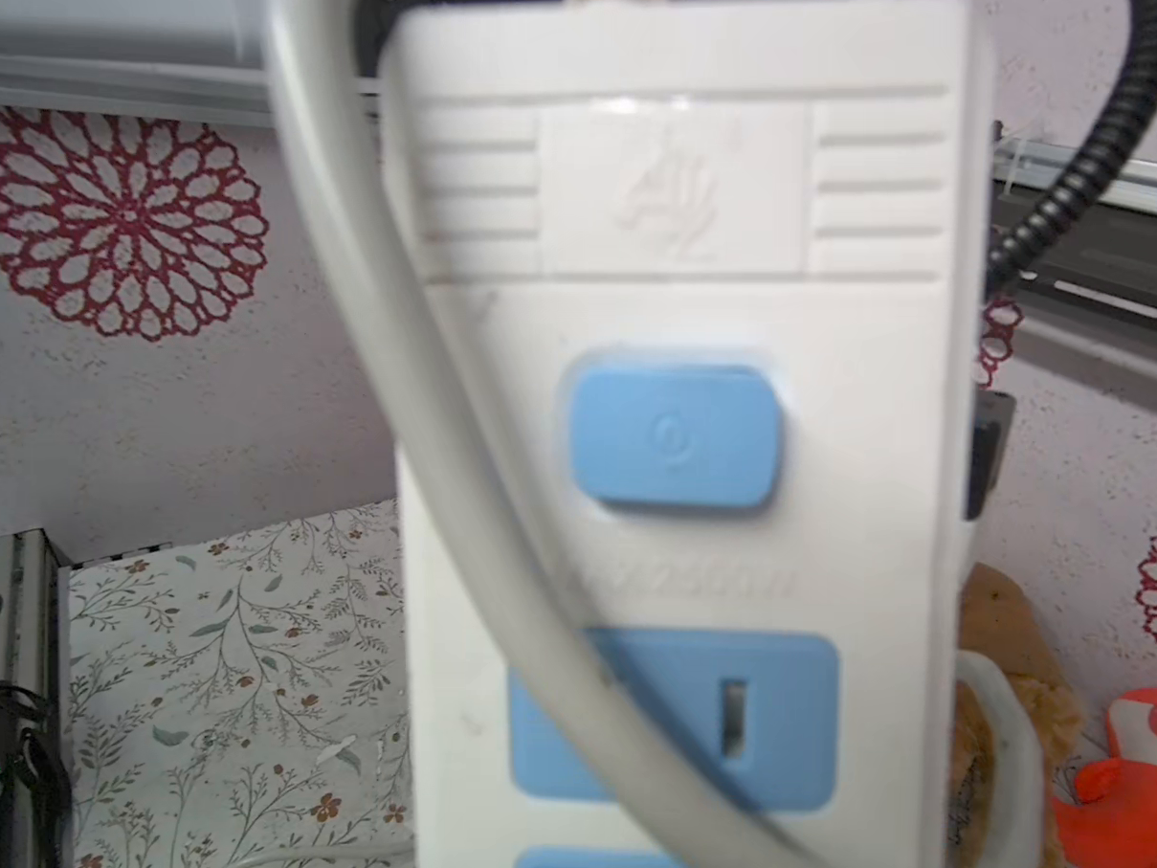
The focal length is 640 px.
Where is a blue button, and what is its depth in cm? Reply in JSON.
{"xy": [677, 431], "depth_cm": 5.9}
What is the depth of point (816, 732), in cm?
6.2
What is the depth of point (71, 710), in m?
0.478
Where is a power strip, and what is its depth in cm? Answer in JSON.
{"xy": [690, 188], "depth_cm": 5.8}
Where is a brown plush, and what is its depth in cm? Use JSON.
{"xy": [1002, 634], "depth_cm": 53.3}
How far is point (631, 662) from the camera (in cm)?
6.2
